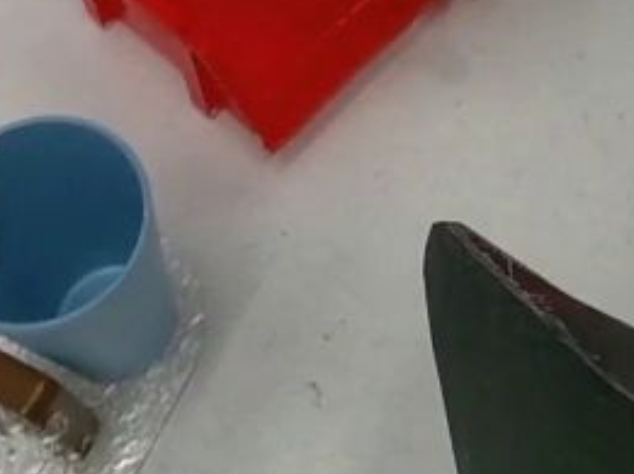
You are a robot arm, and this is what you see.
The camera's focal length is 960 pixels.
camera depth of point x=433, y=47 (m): 0.52
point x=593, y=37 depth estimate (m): 0.52
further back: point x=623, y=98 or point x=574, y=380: point x=623, y=98
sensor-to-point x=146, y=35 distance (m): 0.51
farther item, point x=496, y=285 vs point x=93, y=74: point x=93, y=74
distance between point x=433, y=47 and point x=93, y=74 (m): 0.19
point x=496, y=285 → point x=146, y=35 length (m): 0.43
